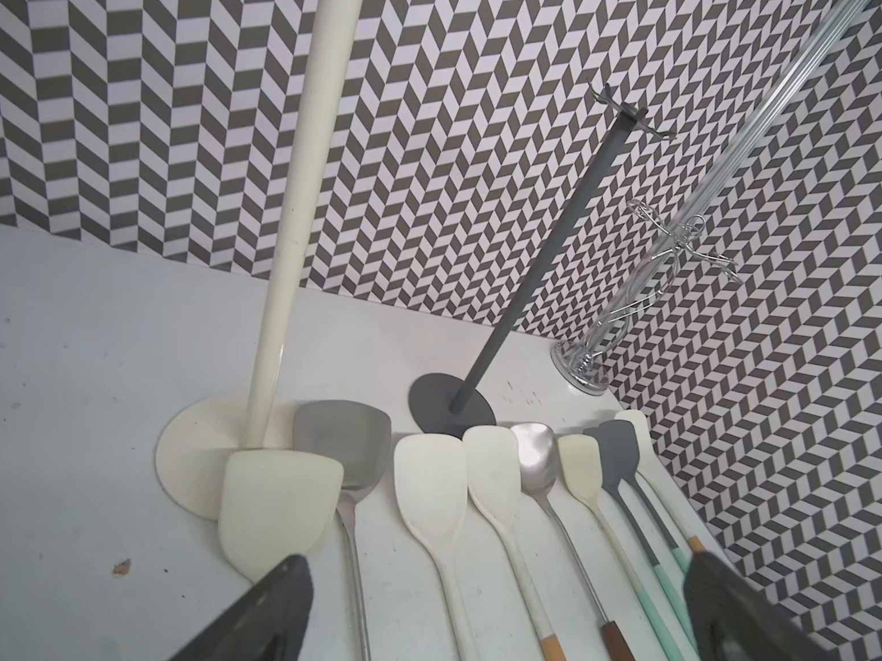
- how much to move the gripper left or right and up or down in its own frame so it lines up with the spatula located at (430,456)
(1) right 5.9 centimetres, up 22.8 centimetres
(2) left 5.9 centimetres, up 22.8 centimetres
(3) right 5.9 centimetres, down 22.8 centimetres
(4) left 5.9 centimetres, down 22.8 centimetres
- 4
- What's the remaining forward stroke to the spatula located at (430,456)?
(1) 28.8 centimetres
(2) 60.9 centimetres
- 1
